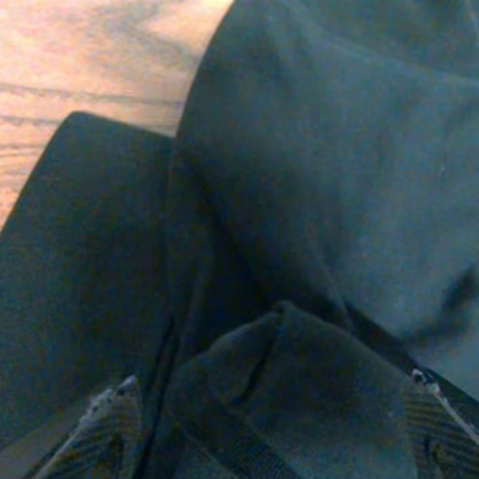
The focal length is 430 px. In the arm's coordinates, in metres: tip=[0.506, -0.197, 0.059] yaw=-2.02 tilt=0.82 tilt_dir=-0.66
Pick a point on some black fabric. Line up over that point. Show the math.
Black fabric: at (423, 173)
Going straight down, the gripper lands at: (238, 392)
Offset right in the image ≈ 0.083 m
Offset up in the image ≈ 0.095 m
Image right, in the arm's axes = (cos(yaw), sin(yaw)) = (cos(-2.02), sin(-2.02)) = (-0.434, -0.901)
Image up, in the arm's axes = (-sin(yaw), cos(yaw)) = (0.901, -0.434)
Move = offset right * image right + offset up * image up = 0.083 * (-0.434, -0.901) + 0.095 * (0.901, -0.434) = (0.050, -0.116) m
Goal = tip + move = (0.506, -0.197) + (0.050, -0.116) = (0.556, -0.313) m
Length of the move = sqrt(0.050^2 + (-0.116)^2) = 0.126 m
Lined up before moving (within 0.02 m)? 0.126 >= 0.02, so no
